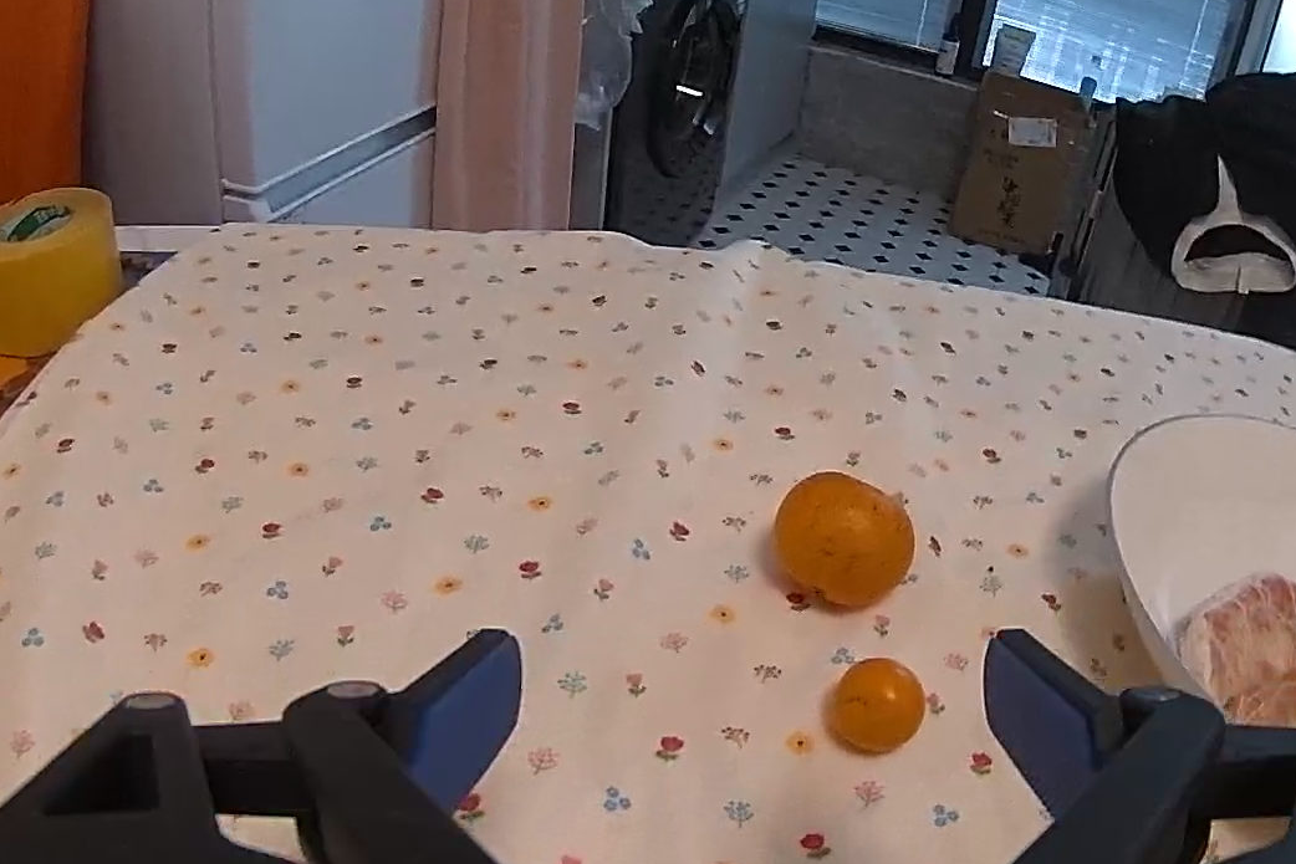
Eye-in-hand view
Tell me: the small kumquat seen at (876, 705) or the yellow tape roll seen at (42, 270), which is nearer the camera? the small kumquat
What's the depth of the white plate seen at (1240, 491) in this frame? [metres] 0.344 metres
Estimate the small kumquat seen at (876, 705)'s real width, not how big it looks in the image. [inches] 1.1 inches
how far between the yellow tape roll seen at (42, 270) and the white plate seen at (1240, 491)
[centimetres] 52.1 centimetres
